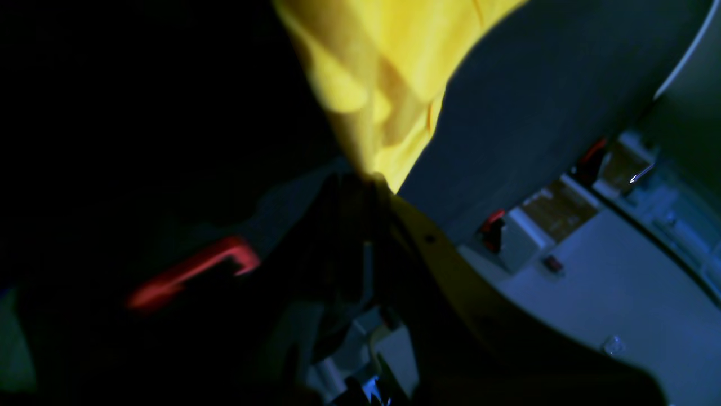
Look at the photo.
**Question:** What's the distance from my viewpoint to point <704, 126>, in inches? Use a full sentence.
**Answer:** The distance between the lens and point <704, 126> is 17.7in.

